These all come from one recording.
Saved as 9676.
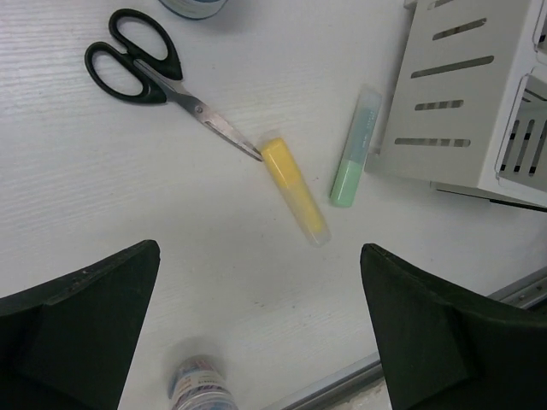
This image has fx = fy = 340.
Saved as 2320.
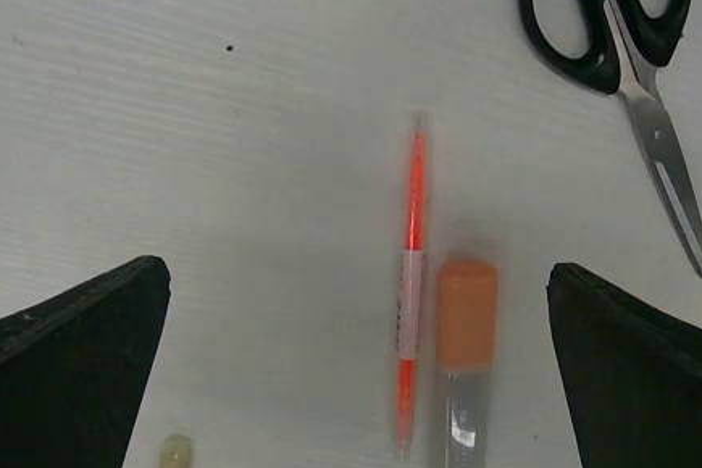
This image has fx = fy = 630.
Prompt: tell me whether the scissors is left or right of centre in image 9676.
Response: Left

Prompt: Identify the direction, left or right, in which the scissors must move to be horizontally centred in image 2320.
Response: Left

